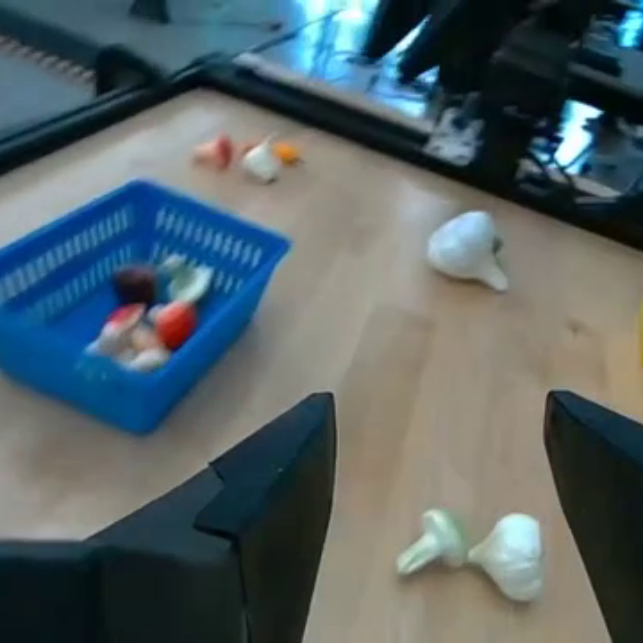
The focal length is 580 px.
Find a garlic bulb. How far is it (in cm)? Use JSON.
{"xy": [508, 554], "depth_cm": 27.0}
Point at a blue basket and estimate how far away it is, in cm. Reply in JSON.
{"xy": [34, 295], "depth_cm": 31.1}
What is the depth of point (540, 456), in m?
0.362
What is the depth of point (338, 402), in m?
0.350
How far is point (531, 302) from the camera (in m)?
0.505
